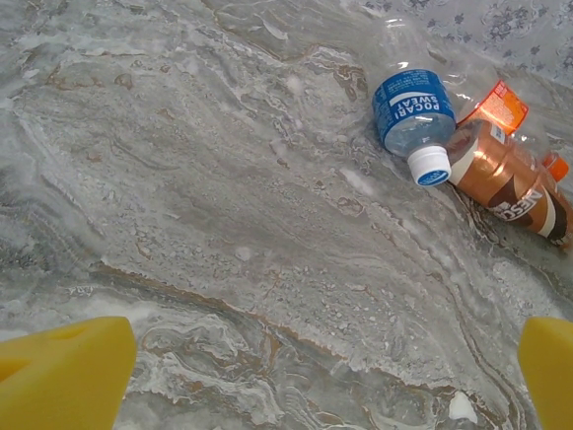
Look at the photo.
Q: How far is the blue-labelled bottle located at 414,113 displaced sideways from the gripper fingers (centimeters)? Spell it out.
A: seven centimetres right
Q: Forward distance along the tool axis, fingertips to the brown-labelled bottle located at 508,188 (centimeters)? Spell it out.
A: twenty-one centimetres
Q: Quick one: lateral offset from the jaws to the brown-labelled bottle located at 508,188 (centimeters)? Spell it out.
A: fifteen centimetres right
